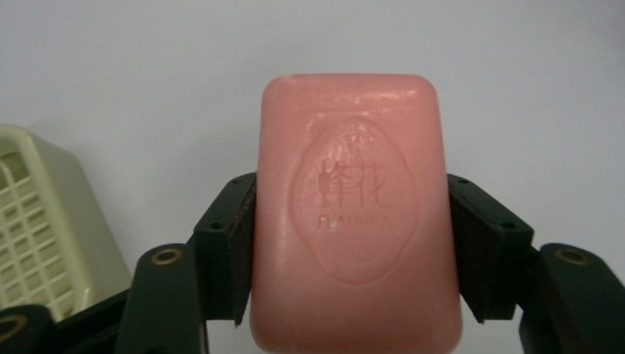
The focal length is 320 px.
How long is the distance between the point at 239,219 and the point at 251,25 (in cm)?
19.2

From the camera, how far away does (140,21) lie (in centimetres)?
22.7

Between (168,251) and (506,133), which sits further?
(506,133)

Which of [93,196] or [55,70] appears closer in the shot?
[93,196]

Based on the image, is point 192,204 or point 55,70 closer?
point 192,204

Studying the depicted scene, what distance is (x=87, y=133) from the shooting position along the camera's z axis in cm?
19.3

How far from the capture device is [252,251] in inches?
3.25

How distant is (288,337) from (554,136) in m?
0.199

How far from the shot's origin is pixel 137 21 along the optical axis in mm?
227

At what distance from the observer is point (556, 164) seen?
7.20 inches

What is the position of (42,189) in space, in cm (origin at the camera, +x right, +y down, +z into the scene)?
(-12.5, 0.6, 14.6)

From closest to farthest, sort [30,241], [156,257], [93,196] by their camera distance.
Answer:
[156,257], [30,241], [93,196]

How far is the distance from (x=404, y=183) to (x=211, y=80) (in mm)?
168

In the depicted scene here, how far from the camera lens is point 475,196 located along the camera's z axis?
8.2 cm

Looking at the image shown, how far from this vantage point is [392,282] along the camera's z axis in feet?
0.247

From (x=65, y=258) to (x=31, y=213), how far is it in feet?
0.145

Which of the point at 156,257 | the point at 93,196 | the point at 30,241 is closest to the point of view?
the point at 156,257

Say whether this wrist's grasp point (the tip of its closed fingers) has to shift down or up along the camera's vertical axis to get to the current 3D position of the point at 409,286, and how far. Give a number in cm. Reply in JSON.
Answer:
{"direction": "down", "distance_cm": 1.8}

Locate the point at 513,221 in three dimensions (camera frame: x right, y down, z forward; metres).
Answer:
(0.044, 0.010, 0.070)

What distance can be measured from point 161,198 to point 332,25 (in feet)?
0.526

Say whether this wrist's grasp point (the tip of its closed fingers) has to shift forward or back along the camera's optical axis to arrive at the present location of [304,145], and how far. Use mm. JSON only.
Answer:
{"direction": "back", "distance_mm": 31}

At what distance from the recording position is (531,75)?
207 mm

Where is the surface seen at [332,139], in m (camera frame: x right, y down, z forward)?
(0.005, -0.010, 0.083)

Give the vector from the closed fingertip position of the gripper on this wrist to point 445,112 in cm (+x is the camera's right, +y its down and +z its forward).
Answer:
(7.2, -4.7, 8.3)

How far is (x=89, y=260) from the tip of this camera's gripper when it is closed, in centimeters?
11.4

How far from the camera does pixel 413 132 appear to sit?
84 mm

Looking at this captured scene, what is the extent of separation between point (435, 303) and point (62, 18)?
0.974 feet
